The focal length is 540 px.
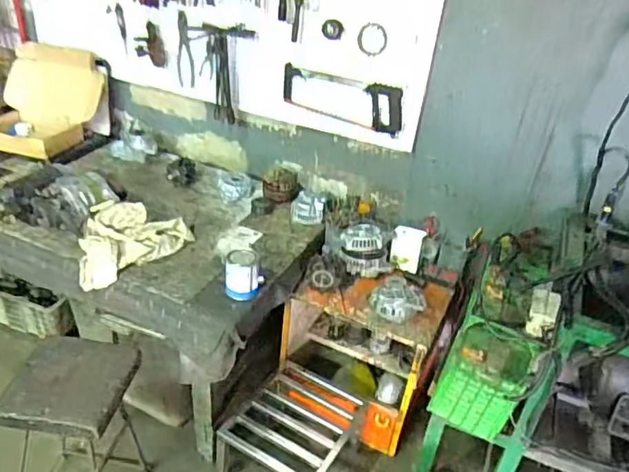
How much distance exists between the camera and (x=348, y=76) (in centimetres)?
163.8

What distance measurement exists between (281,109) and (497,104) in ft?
2.245

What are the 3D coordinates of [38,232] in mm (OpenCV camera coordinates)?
(-771, -9, 1525)

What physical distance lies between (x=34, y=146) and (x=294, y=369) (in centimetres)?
115.3

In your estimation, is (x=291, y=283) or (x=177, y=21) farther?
(x=177, y=21)

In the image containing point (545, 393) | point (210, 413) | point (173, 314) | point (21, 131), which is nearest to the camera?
point (545, 393)

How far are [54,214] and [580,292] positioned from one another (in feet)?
4.422

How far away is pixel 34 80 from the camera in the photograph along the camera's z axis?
2008 mm

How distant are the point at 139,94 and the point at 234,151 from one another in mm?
420

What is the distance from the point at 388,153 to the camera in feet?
5.710

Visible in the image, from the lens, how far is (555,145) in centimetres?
154.1

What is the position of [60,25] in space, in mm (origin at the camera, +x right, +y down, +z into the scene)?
(-925, -769, 1988)

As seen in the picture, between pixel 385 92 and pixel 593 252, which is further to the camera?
pixel 385 92

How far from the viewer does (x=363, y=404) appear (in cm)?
163.5

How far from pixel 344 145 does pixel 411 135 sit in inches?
9.29

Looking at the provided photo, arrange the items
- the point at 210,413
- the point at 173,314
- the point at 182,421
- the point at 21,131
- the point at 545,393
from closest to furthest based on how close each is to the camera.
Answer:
the point at 545,393
the point at 173,314
the point at 210,413
the point at 182,421
the point at 21,131

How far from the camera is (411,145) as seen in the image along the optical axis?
5.529 feet

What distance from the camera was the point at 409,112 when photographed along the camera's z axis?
164.2cm

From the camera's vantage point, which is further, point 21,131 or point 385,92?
point 21,131

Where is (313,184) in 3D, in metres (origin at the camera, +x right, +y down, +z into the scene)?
(-0.004, -0.181, 1.920)

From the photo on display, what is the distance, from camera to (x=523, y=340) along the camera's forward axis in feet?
4.260

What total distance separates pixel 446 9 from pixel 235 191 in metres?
0.864

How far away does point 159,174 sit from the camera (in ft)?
6.311
